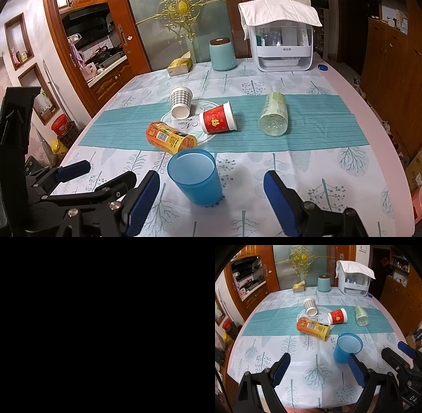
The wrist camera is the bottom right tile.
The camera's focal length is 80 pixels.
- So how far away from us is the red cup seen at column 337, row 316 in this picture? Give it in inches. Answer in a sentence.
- Along the camera's viewing axis, the red cup seen at column 337, row 316 is 13.0 in out.
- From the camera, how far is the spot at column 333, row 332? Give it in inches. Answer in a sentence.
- The camera sees the spot at column 333, row 332 at a depth of 13.5 in.
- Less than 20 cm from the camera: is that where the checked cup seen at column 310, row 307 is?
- Nope
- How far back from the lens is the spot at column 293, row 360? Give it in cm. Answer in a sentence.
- In this image, the depth of the spot at column 293, row 360 is roughly 26.4 cm.
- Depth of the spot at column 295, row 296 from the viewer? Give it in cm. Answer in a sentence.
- Relative to the camera, the spot at column 295, row 296 sits at a depth of 57.8 cm.
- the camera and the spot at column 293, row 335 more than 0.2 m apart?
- Yep
